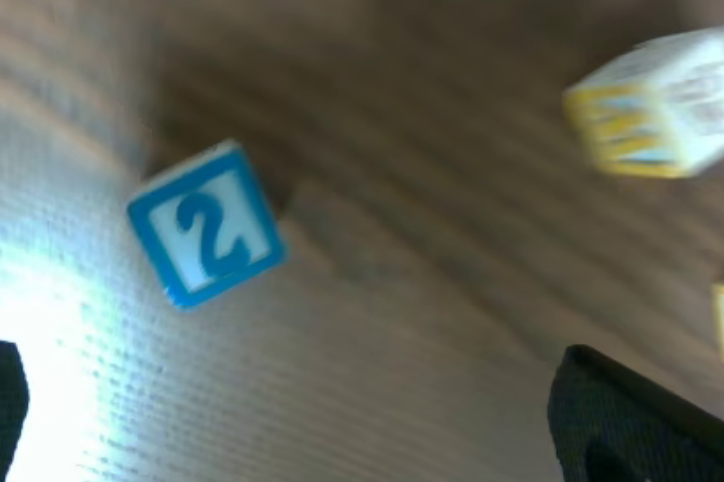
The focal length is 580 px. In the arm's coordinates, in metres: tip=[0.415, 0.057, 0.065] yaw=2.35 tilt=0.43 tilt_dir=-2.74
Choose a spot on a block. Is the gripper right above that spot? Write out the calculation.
Block: pixel (202, 221)
Going straight down, the gripper lands at: (238, 271)
Offset right in the picture ~ -0.011 m
Offset up in the picture ~ 0.020 m
Picture right, in the arm's axes = (cos(yaw), sin(yaw)) = (cos(2.35), sin(2.35)) = (-0.703, 0.711)
Picture up, in the arm's axes = (-sin(yaw), cos(yaw)) = (-0.711, -0.703)
Move = offset right * picture right + offset up * picture up = -0.011 * (-0.703, 0.711) + 0.020 * (-0.711, -0.703) = (-0.006, -0.022) m
Goal = tip + move = (0.415, 0.057) + (-0.006, -0.022) = (0.409, 0.035) m
Length of the move = sqrt((-0.006)**2 + (-0.022)**2) = 0.023 m
Lined up (within 0.02 m)? 0.023 >= 0.02, so no
